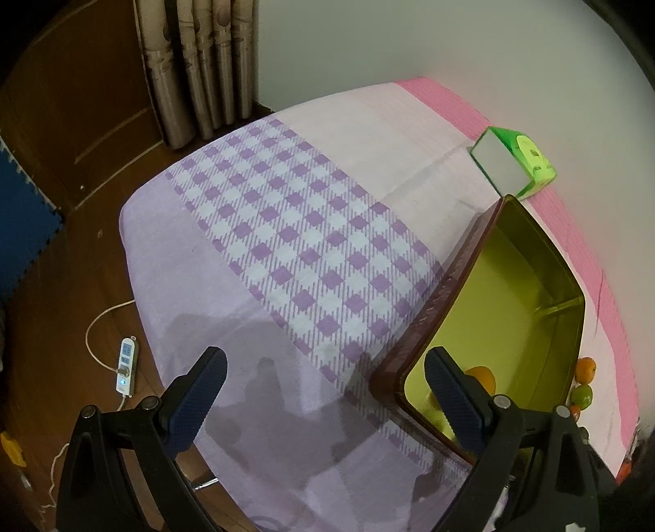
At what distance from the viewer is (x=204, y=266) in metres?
0.179

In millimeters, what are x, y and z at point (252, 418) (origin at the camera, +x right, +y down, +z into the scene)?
(-50, 96, 149)

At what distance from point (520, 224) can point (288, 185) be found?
0.819 ft

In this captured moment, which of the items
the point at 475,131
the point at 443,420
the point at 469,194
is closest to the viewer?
the point at 443,420

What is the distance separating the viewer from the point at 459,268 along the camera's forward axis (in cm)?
17.6

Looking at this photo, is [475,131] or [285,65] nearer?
[475,131]

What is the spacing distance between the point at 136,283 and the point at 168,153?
3.271ft

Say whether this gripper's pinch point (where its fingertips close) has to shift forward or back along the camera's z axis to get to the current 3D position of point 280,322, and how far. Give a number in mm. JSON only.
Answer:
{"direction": "forward", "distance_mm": 45}

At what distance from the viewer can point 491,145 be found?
0.249 meters

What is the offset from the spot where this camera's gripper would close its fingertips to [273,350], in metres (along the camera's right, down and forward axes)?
(-0.036, 0.015, 0.037)

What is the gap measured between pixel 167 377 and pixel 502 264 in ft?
1.077

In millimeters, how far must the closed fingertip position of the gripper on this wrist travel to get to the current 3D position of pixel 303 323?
49

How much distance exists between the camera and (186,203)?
0.195 metres

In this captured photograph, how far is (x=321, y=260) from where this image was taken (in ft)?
0.641

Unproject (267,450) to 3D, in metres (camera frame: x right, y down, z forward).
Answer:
(-0.040, 0.120, 0.142)

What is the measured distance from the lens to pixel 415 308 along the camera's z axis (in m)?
0.193

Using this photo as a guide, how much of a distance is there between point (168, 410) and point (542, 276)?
36.1cm

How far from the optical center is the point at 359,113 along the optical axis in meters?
0.275

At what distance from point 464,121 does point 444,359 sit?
0.431 meters

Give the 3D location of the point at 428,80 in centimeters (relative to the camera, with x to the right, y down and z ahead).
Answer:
(21.5, -41.4, 37.4)

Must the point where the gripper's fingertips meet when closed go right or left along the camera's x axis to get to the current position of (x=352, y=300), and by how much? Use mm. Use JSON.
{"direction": "right", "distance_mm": 20}

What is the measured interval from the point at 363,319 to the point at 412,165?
0.185 m

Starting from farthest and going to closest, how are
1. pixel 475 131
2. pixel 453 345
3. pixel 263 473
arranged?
pixel 475 131
pixel 453 345
pixel 263 473

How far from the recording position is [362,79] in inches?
19.95

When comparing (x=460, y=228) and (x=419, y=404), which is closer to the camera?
(x=419, y=404)

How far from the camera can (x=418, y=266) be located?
8.11 inches
